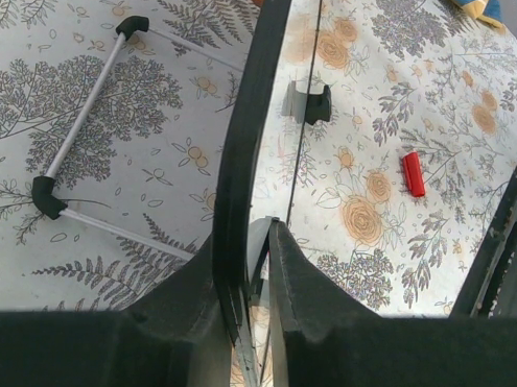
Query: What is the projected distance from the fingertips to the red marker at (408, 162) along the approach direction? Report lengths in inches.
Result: 7.4 inches
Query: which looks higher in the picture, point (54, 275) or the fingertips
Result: the fingertips
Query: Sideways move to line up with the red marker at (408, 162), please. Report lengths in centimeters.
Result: 13.8 centimeters to the right
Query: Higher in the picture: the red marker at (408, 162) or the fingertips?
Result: the red marker at (408, 162)
